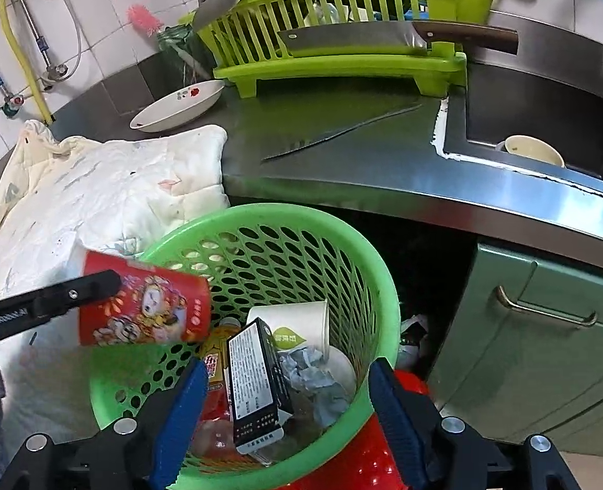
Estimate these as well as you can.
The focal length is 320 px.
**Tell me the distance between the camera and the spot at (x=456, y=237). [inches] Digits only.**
11.5

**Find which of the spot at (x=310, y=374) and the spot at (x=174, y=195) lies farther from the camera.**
spot at (x=174, y=195)

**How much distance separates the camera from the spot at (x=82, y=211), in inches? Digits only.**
13.7

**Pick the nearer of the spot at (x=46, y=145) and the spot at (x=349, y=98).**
spot at (x=349, y=98)

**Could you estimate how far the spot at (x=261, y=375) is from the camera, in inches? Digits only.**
9.8

